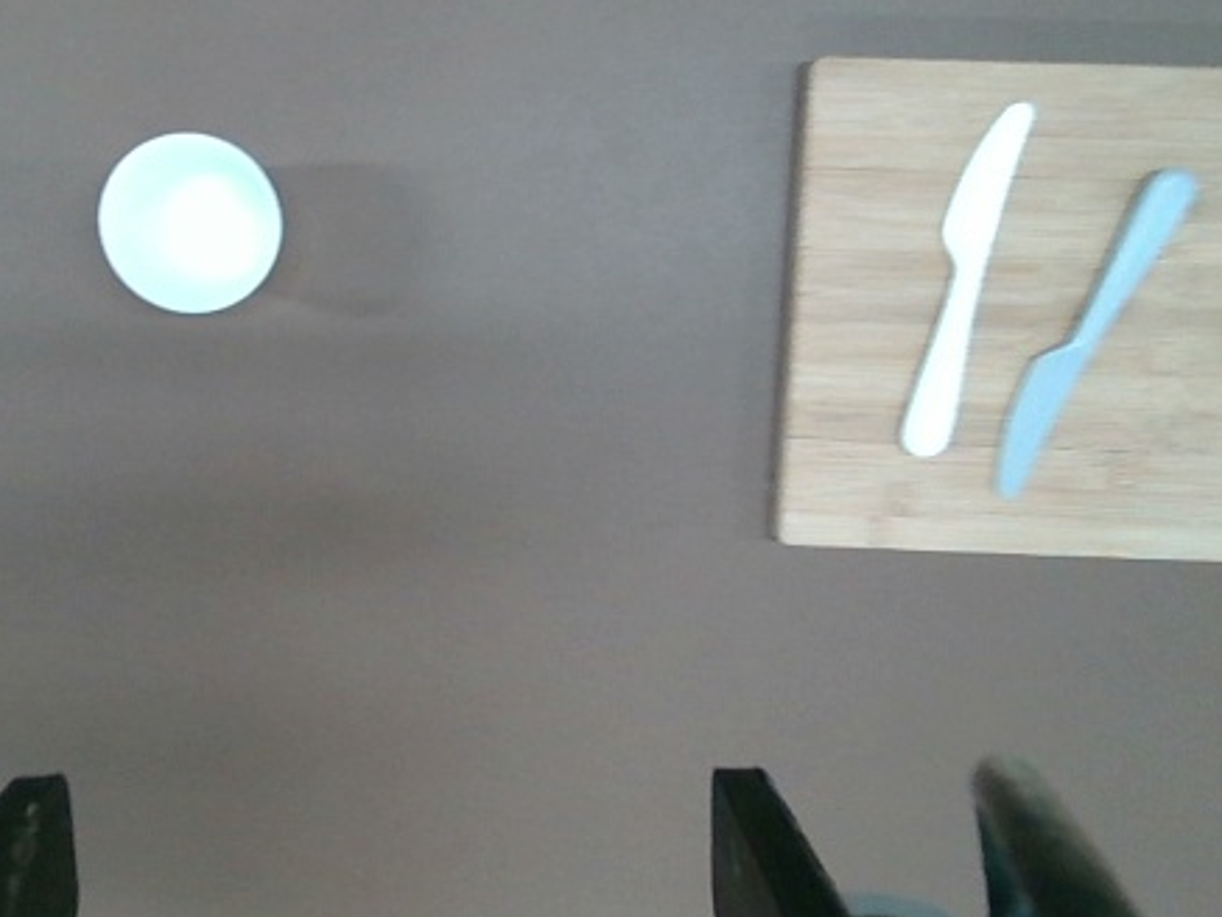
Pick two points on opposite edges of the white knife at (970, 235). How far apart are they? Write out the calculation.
Physical size ~ 17.0 cm
Opposite edges: (914, 454), (1003, 111)
Apparent size = sqrt((1003 - 914)**2 + (454 - 111)**2) = 354 px
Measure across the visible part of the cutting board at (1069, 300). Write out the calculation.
Physical size ~ 23.8 cm
Opposite edges: (1062, 551), (1076, 65)
Apparent size = sqrt((1076 - 1062)**2 + (551 - 65)**2) = 486 px
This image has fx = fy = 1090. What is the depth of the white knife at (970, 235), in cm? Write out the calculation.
Distance = focal length * physical size / apparent size = 1090 * 17.0 / 354 = 52.3 cm
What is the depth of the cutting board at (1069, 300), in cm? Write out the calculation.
Distance = focal length * physical size / apparent size = 1090 * 23.8 / 486 = 53.4 cm
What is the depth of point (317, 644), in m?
0.570
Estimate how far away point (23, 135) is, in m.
0.541
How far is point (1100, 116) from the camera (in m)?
0.512
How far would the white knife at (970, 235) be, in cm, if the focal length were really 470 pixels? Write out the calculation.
Distance = focal length * physical size / apparent size = 470 * 17.0 / 354 = 22.6 cm
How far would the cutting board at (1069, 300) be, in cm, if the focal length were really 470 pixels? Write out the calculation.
Distance = focal length * physical size / apparent size = 470 * 23.8 / 486 = 23.0 cm
